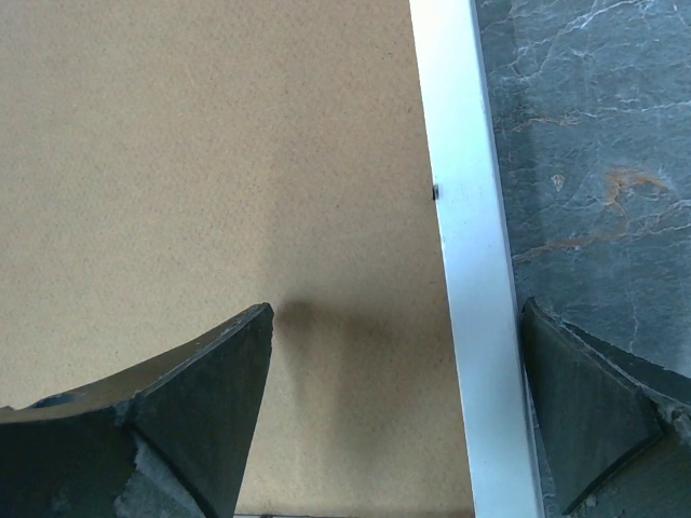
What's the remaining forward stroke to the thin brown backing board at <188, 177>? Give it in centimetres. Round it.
About 5 cm.

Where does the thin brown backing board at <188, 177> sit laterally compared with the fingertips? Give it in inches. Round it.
It's 3 in left.

